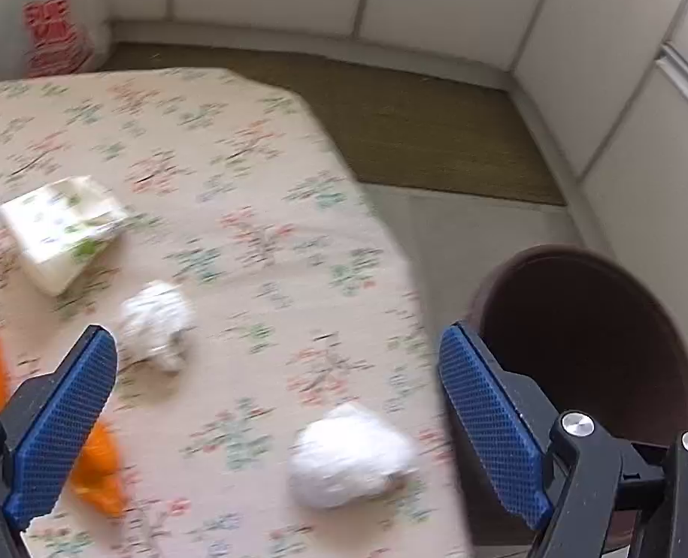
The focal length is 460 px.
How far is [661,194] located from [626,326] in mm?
331

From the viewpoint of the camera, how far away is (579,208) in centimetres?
83.6

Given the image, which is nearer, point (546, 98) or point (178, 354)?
point (178, 354)

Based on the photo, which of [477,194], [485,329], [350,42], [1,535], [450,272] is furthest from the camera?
[350,42]

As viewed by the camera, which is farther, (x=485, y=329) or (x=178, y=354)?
(x=485, y=329)

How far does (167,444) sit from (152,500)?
37 mm

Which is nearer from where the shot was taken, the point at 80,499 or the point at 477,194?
the point at 80,499

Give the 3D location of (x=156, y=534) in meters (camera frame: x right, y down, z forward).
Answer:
(-0.099, 0.151, 0.221)

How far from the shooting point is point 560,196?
0.904 metres

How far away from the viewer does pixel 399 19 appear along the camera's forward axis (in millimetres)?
878

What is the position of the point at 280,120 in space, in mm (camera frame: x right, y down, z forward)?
(-62, -157, 438)

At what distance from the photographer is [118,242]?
316 mm

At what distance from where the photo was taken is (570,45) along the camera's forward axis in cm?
77.5

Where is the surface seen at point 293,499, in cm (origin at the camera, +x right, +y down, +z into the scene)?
(-2.6, 13.3, 25.4)

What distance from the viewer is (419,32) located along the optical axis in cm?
91.2

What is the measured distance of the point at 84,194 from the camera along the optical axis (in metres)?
0.300

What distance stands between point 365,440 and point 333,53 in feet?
2.996

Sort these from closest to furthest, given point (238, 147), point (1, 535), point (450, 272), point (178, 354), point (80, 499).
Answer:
point (1, 535)
point (80, 499)
point (178, 354)
point (238, 147)
point (450, 272)

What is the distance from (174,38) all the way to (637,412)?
1052mm

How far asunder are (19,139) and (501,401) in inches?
17.77

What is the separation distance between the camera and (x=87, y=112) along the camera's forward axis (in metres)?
0.385

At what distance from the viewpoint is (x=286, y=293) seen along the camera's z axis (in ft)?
1.088

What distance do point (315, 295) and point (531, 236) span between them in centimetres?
61.3
